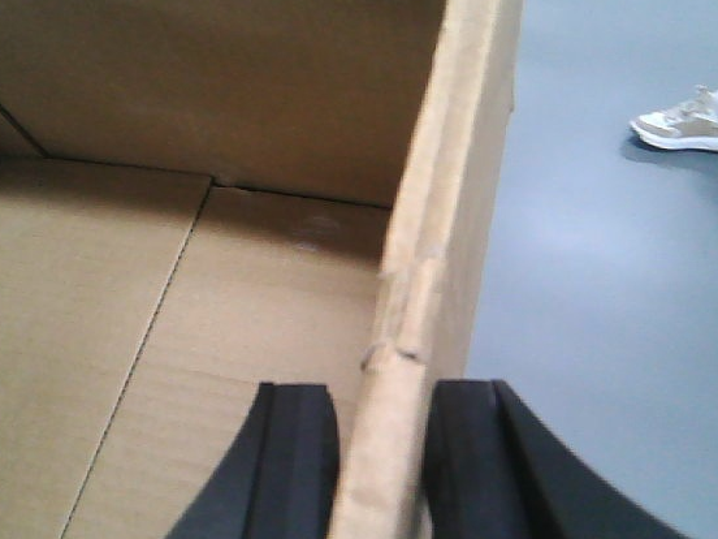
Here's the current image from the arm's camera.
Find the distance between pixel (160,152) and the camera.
About 352 mm
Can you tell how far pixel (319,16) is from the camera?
About 234 mm
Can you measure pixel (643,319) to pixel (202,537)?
About 1271 mm
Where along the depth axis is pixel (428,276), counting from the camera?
About 113 mm
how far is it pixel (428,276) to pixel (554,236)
About 1270 mm
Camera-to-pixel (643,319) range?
About 1218 mm
